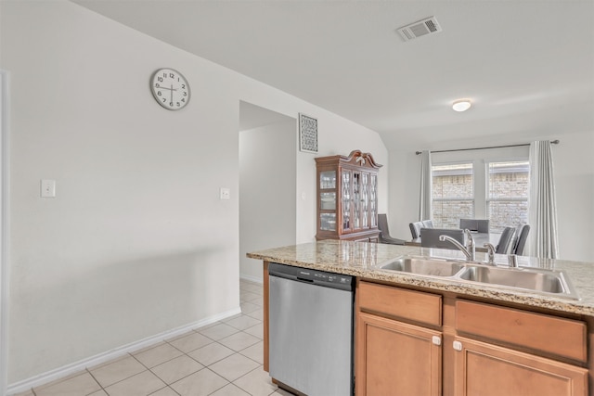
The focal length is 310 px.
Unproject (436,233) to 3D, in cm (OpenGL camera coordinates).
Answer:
(155, -39, -348)

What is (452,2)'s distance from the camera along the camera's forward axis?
2.17 metres

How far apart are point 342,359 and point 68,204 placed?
206 centimetres

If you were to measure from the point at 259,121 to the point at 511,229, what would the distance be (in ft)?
11.1

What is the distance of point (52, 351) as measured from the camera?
2096 millimetres

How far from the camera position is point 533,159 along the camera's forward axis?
5.28 m

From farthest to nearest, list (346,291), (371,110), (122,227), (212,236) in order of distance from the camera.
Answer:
(371,110) → (212,236) → (122,227) → (346,291)

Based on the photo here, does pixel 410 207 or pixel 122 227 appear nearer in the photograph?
pixel 122 227

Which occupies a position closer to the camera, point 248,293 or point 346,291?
point 346,291

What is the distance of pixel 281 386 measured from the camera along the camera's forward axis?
79.2 inches

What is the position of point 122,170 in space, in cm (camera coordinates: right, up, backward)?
(-137, 22, -246)

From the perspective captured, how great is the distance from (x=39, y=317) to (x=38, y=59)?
5.55 feet

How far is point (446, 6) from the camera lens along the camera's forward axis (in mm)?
2211

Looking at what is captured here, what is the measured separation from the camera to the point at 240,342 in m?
2.68

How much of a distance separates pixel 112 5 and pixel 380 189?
5477 mm

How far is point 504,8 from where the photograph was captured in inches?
87.7

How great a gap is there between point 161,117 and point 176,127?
16 cm

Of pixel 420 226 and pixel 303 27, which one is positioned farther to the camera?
pixel 420 226

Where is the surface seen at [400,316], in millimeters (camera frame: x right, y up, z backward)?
(504, -578, -1525)

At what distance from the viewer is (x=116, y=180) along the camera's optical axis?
7.95 ft

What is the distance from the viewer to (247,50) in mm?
2871

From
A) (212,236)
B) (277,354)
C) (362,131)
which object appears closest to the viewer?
(277,354)

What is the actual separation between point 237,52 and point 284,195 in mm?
1948
